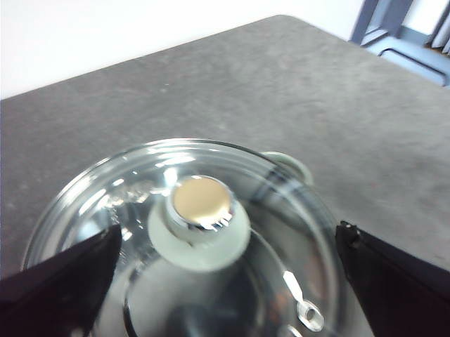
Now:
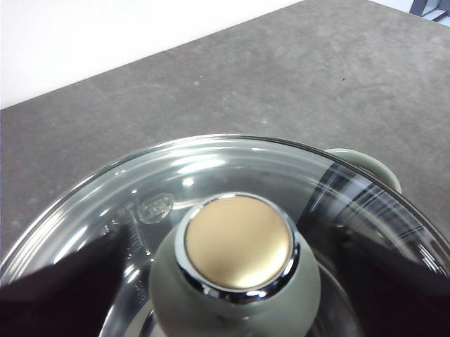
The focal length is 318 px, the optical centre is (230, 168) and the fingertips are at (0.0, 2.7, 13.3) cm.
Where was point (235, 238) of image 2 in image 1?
[200, 199]
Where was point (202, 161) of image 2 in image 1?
[175, 157]
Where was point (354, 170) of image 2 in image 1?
[280, 167]
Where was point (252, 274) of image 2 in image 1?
[208, 217]
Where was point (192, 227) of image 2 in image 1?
[177, 192]
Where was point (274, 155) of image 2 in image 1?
[226, 155]
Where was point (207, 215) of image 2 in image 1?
[185, 186]
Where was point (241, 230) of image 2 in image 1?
[204, 196]
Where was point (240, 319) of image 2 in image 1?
[200, 245]
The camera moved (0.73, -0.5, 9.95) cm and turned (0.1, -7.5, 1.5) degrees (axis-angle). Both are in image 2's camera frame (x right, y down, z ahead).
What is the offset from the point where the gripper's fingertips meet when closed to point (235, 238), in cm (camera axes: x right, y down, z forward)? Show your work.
Same point in image 1: (200, 199)
Lens distortion: small
Corrected for the turn = (200, 199) rotated by (-0.1, 7.5, -1.5) degrees = (243, 200)
Shift in y = 200 - 238 = -38 px
Pixels from centre = 200 - 168 = 32 px
Depth = (focal length * move down - pixels from centre * move ahead) / shift = (318 * (-0.5) - 32 * 9.95) / (-38) = (-159 - 318.4) / (-38) = -477.4 / (-38) = 12.6 cm
Right of the camera = (x - centre x) * depth / focal length = (235 - 230) * 12.6 / 318 = 0.2 cm
Down from the camera = (y - centre y) * depth / focal length = (238 - 168) * 12.6 / 318 = 2.8 cm
From the fingertips = (right, down, depth) - fingertips = (0.2, 2.8, 12.6) - (0.0, 2.7, 13.3) = (0.2, 0.1, -0.7) cm
Between the fingers? yes
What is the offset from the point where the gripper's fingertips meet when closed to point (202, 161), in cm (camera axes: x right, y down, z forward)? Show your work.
Same point in image 1: (175, 157)
Lens distortion: small
Corrected for the turn = (175, 157) rotated by (-0.1, 7.5, -1.5) degrees = (217, 159)
Shift in x = 217 - 202 = 15 px
Pixels from centre = 217 - 230 = -13 px
Depth = (focal length * move right - pixels from centre * move ahead) / shift = (318 * 0.73 - (-13) * 9.95) / 15 = (232.14 - (-129.35)) / 15 = 361.49 / 15 = 24.1 cm
Right of the camera = (x - centre x) * depth / focal length = (202 - 230) * 24.1 / 318 = -2.1 cm
Down from the camera = (y - centre y) * depth / focal length = (161 - 168) * 24.1 / 318 = -0.5 cm
From the fingertips = (right, down, depth) - fingertips = (-2.1, -0.5, 24.1) - (0.0, 2.7, 13.3) = (-2.1, -3.2, 10.8) cm
Between the fingers? no
